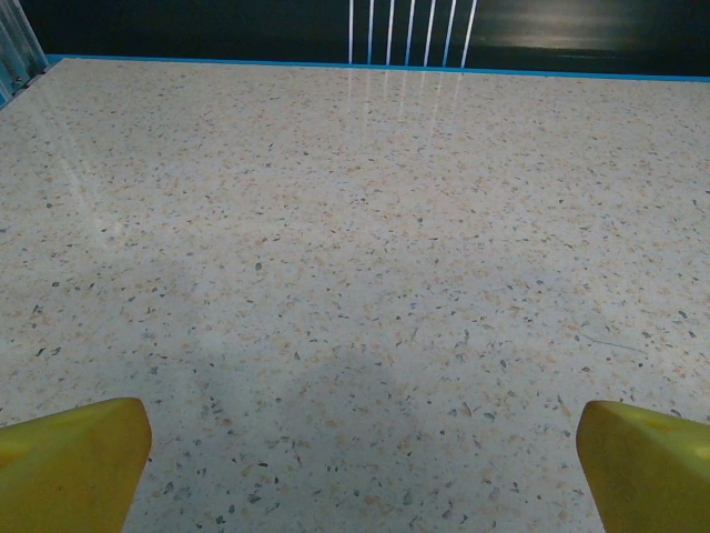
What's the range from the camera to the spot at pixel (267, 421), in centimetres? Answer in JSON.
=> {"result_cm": 16.8}
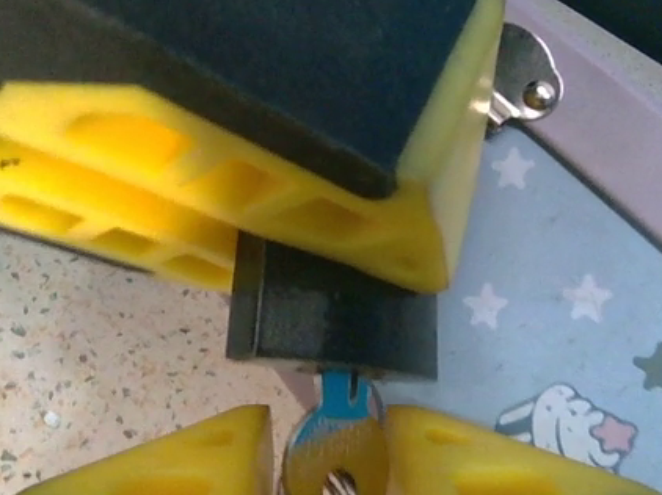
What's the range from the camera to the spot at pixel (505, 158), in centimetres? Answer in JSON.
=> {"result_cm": 11.1}
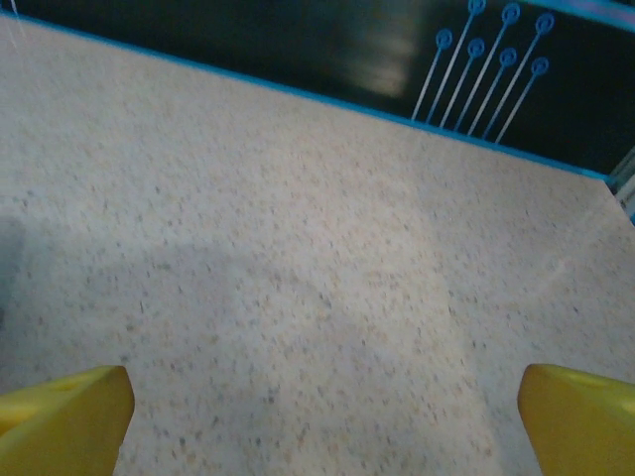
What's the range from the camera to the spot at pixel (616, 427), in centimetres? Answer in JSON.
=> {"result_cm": 6.4}
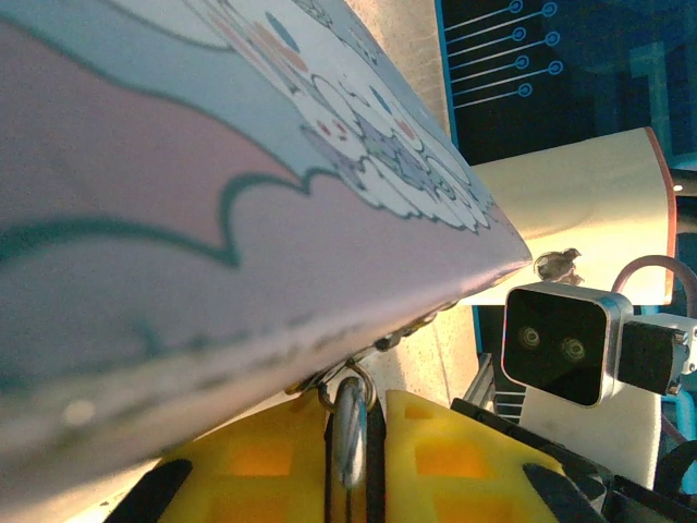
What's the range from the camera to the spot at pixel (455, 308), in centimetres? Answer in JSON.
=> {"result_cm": 50.2}
